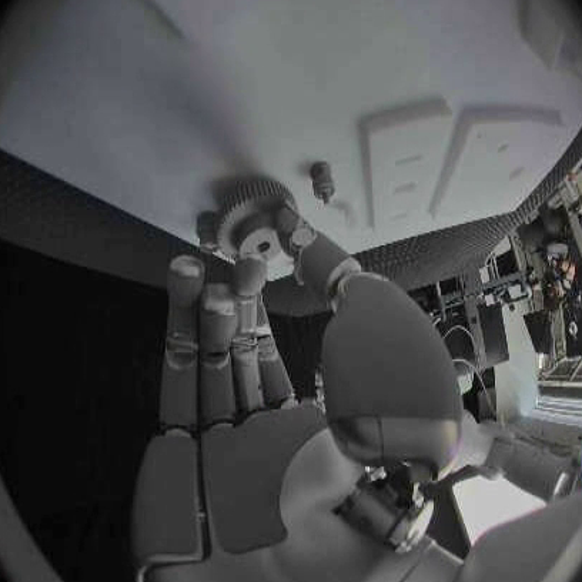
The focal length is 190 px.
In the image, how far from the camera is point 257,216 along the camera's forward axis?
121 mm

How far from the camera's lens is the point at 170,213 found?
0.415 ft

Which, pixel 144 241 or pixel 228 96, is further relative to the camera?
pixel 144 241

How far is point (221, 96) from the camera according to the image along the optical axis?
0.213ft

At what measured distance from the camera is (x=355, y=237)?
0.671ft

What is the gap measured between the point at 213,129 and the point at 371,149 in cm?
8.6

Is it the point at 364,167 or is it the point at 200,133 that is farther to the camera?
the point at 364,167

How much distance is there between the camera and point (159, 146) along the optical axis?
0.078 metres

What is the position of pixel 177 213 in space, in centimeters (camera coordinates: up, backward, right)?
(4.8, -12.8, -8.7)

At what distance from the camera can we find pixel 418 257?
0.966ft

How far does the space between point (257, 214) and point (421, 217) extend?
16.8 centimetres

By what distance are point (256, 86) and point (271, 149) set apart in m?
0.034

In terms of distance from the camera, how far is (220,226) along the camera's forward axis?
122mm

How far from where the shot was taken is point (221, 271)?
0.812ft

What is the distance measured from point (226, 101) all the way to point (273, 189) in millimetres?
53

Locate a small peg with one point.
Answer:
[320,176]

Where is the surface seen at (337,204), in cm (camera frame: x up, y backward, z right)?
(5.7, -14.8, 3.8)

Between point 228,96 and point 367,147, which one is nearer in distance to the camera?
point 228,96

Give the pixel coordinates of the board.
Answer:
(390, 53)
